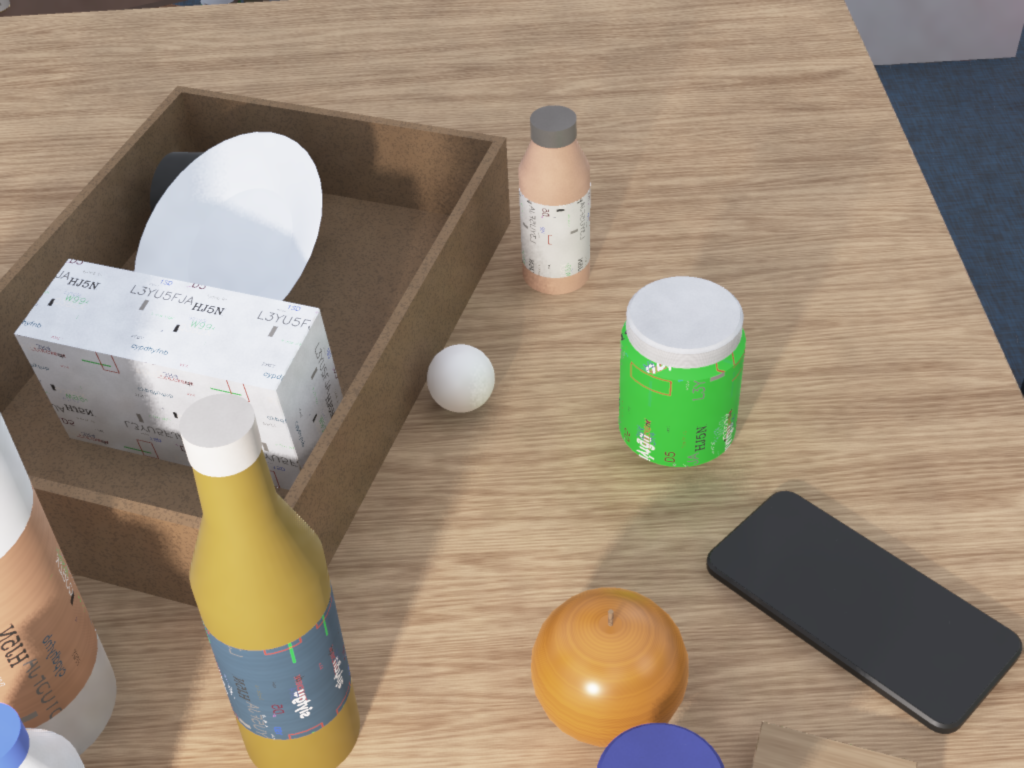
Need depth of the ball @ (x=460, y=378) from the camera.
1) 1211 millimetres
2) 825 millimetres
2)
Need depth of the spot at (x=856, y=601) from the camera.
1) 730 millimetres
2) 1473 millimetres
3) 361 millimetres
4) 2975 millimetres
1)
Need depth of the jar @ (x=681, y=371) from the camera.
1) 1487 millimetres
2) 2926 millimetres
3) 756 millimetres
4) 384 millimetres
3)
